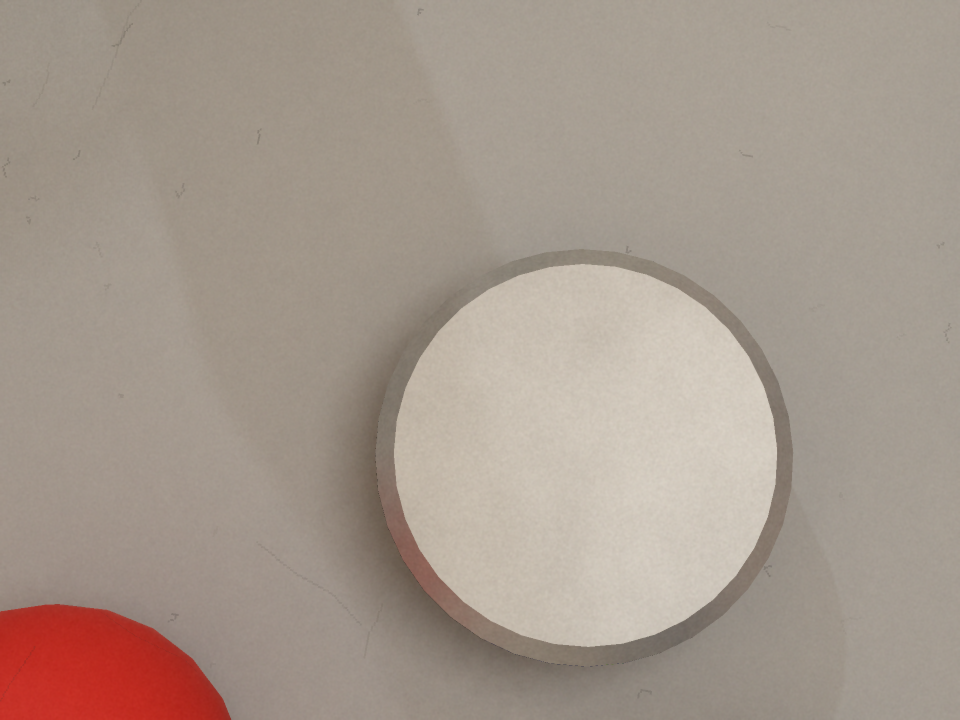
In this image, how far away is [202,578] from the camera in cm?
34.0

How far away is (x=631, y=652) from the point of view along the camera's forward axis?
30.5 cm

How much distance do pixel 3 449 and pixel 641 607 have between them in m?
0.15

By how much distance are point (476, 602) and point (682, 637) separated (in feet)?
0.14

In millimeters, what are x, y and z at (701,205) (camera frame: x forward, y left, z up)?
(352, -51, 35)

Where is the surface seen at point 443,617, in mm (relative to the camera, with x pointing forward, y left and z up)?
(338, 8, -57)

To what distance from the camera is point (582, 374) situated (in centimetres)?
31.1

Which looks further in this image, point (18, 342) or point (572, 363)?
point (18, 342)

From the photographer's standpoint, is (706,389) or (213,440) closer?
(706,389)

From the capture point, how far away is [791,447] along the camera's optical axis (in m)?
0.31

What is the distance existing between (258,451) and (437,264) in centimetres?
5.8

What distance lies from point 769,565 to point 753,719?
0.110 feet

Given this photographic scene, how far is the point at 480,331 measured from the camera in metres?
0.31

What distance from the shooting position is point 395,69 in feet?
1.17

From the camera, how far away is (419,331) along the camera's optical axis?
12.43 inches

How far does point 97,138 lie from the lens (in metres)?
0.35

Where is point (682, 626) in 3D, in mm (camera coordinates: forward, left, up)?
(304, -40, -53)

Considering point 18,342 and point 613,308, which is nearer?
point 613,308

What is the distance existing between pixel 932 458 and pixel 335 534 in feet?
0.44

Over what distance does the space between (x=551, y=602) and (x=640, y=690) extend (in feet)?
0.15

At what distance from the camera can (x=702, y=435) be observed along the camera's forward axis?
0.31 metres
